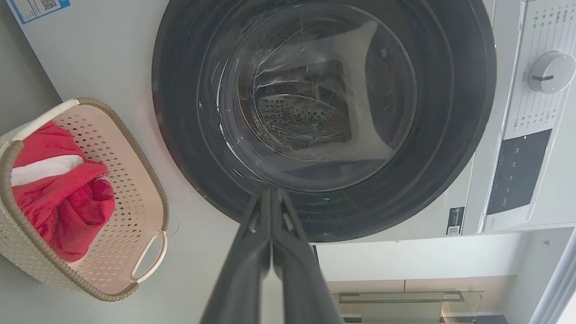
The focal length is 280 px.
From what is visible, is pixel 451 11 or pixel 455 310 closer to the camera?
pixel 451 11

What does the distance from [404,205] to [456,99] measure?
0.535 feet

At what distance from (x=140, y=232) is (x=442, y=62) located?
1.767 feet

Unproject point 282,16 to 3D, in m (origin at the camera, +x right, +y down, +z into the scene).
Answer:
(-0.007, -0.194, 0.364)

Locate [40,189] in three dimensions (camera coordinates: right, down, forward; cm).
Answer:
(-30.4, 3.5, 31.7)

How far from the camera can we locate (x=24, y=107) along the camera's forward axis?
0.391 m

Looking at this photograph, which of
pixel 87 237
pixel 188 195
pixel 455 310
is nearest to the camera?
pixel 87 237

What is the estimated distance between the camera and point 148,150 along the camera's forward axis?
0.461 m

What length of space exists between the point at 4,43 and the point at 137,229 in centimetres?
36.2

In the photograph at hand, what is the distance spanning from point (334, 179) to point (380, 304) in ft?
13.009

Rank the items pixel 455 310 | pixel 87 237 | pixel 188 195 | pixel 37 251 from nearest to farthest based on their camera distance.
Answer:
pixel 37 251
pixel 87 237
pixel 188 195
pixel 455 310

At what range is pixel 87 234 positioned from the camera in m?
0.350

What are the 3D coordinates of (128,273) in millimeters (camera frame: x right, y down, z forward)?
(-248, 175, 424)

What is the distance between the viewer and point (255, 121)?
466 millimetres

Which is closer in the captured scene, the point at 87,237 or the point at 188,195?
the point at 87,237

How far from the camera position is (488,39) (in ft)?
1.065

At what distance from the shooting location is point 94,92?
1.347 feet

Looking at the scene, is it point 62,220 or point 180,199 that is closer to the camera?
point 62,220

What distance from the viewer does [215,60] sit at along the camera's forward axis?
1.242ft

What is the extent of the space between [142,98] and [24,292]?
32.8cm

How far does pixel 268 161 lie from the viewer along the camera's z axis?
48.3 centimetres

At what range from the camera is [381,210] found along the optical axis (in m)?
0.445

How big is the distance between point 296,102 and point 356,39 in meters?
0.128
